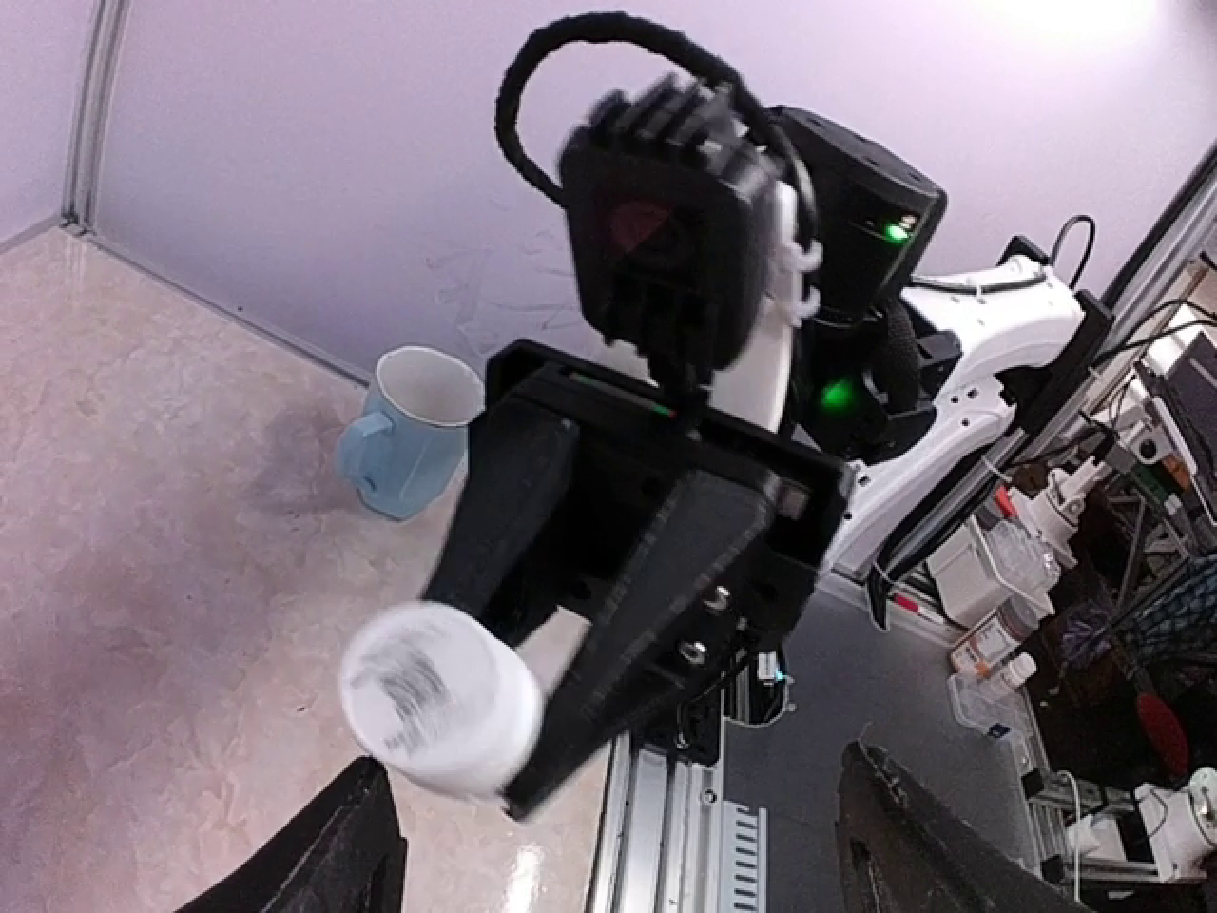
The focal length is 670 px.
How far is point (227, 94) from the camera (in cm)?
50.8
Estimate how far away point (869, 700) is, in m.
0.589
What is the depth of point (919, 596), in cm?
77.7
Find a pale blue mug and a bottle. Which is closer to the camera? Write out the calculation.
Pale blue mug: pixel (409, 432), depth ≈ 42.4 cm
Bottle: pixel (444, 695), depth ≈ 8.9 cm
Depths: 8.9 < 42.4
Answer: bottle
